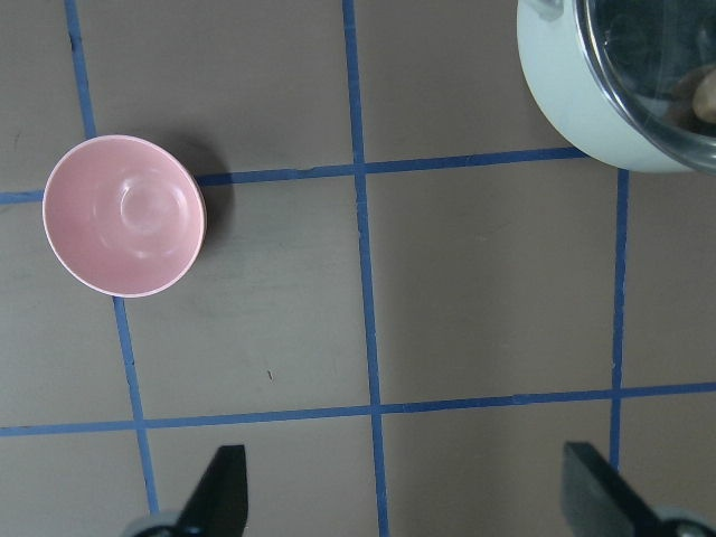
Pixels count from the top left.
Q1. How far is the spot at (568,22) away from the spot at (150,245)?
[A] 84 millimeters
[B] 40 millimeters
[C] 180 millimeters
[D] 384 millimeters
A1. D

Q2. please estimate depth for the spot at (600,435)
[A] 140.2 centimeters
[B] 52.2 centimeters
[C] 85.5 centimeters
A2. B

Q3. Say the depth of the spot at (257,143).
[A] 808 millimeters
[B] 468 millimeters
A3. B

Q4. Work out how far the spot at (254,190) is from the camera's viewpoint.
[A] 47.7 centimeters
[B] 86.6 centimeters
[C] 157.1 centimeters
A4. A

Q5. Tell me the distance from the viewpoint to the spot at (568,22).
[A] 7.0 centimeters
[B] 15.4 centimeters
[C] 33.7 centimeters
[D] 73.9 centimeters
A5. C

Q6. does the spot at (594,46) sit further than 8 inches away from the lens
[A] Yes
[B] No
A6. A

